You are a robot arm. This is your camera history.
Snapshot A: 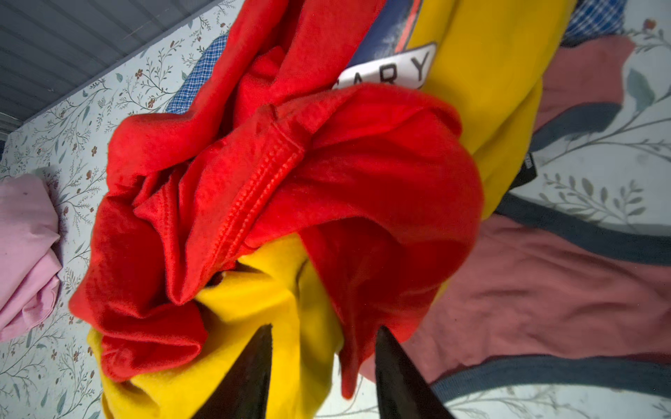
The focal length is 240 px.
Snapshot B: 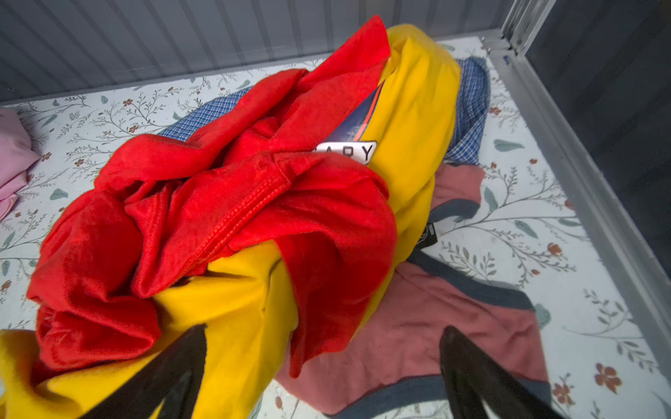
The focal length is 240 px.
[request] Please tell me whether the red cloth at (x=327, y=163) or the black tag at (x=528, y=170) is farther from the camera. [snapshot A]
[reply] the black tag
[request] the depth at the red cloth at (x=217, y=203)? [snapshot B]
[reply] 6.5in
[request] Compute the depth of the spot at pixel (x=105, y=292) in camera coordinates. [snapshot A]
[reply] 5.0in
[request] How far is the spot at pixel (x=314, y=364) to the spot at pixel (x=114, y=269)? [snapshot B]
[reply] 6.2in
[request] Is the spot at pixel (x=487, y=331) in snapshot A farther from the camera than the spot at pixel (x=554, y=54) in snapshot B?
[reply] nope
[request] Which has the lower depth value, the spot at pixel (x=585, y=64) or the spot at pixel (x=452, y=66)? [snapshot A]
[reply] the spot at pixel (x=452, y=66)
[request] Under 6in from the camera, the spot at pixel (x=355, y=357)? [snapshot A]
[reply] yep
